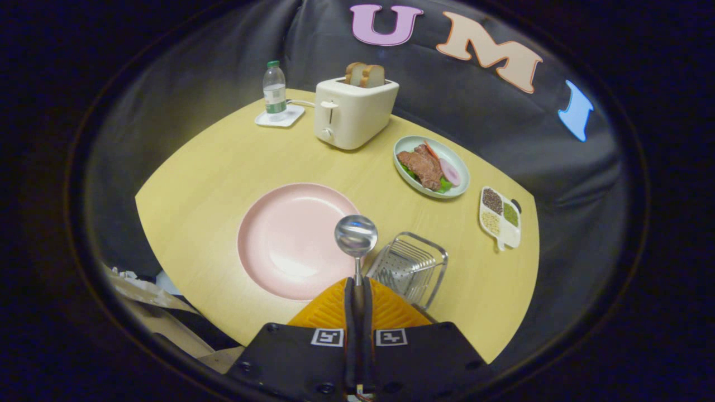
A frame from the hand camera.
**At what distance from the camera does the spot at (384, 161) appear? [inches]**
Approx. 16in

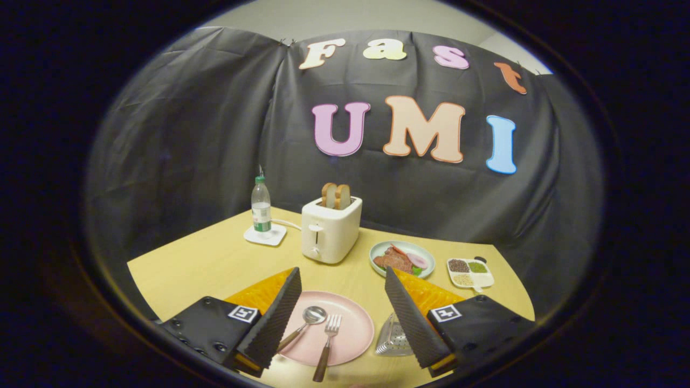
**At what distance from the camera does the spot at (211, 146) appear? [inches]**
Approx. 26in

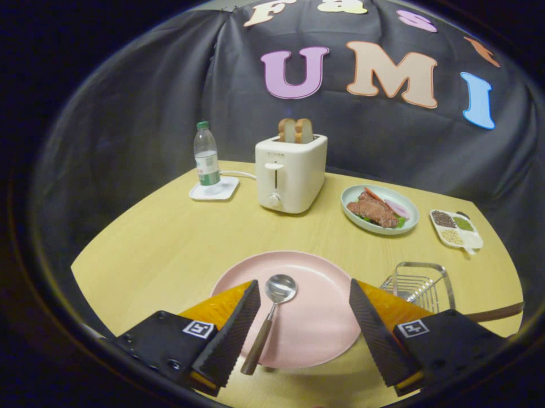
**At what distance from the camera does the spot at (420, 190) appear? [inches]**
Approx. 22in

